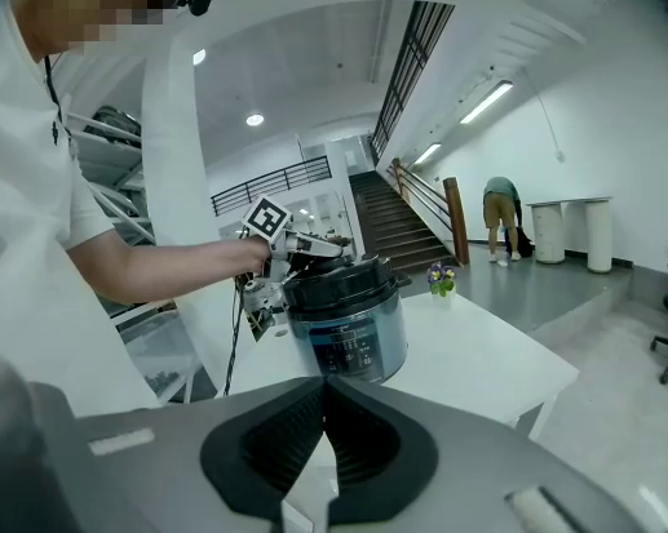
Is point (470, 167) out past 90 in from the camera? yep
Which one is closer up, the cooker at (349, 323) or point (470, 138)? cooker at (349, 323)
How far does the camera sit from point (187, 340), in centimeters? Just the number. 85.5
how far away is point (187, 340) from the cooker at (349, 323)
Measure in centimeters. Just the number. 102.8
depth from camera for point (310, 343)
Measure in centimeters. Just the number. 31.6
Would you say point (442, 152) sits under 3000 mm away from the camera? nope
